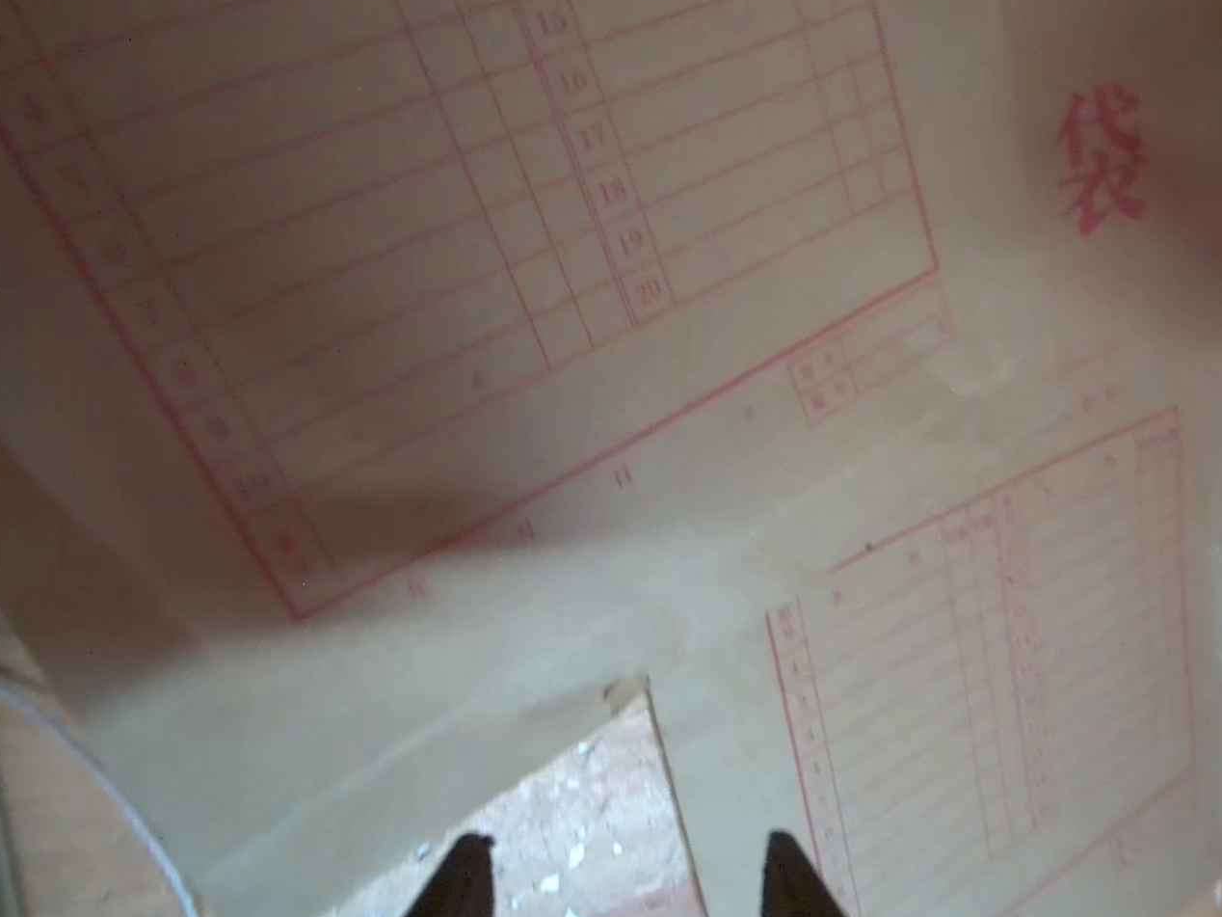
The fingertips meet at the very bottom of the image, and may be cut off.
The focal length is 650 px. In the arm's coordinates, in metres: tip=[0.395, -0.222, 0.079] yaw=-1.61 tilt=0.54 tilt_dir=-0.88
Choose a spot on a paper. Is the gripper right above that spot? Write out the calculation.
Paper: pixel (427, 310)
Spot straight below the gripper: (521, 711)
Gap right in the image ≈ -0.018 m
Gap up in the image ≈ 0.080 m
Image right, in the arm's axes = (cos(yaw), sin(yaw)) = (cos(-1.61), sin(-1.61)) = (-0.039, -0.999)
Image up, in the arm's axes = (-sin(yaw), cos(yaw)) = (0.999, -0.039)
Move = gap right * image right + gap up * image up = -0.018 * (-0.039, -0.999) + 0.080 * (0.999, -0.039) = (0.081, 0.015) m
Target = tip + move = (0.395, -0.222) + (0.081, 0.015) = (0.476, -0.207) m
Length of the move = sqrt(0.081^2 + 0.015^2) = 0.082 m
Lined up (within 0.02 m)? 0.082 >= 0.02, so no
